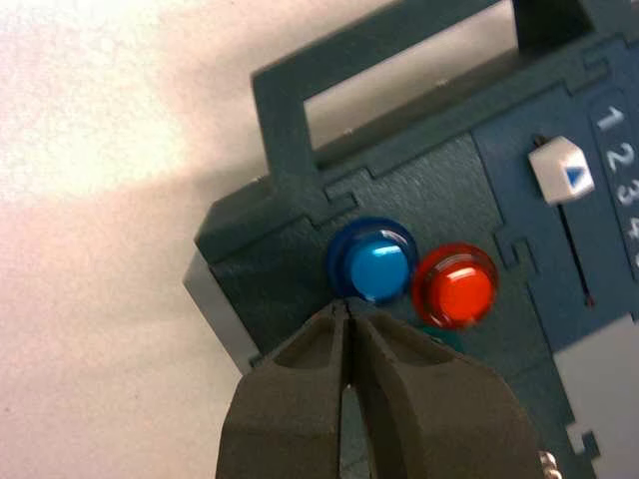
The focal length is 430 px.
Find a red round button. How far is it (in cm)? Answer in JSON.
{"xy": [455, 278], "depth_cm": 14.6}
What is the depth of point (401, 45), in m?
0.133
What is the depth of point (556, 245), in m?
0.158
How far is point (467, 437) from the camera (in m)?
0.069
